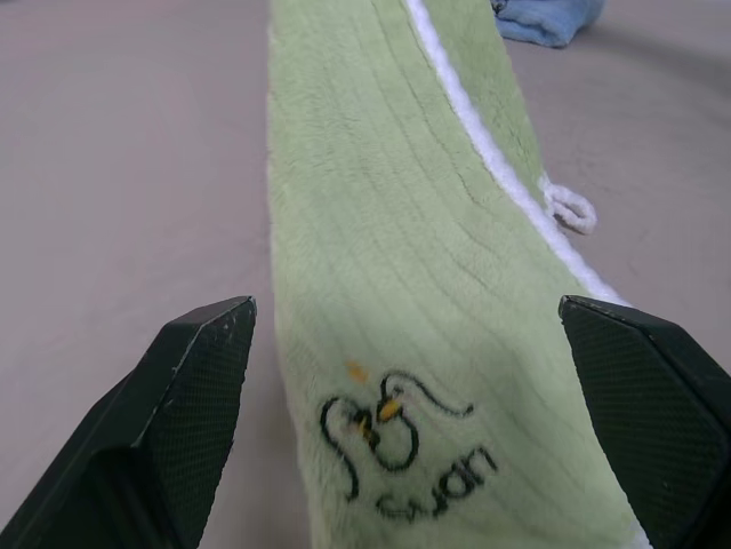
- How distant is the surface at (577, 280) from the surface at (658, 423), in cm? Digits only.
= 10.9
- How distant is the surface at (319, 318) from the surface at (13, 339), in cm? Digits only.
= 12.9
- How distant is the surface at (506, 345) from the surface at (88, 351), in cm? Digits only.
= 15.5
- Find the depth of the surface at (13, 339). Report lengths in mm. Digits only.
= 177
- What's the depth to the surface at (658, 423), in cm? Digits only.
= 7.0
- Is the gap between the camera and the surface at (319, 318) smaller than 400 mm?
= yes
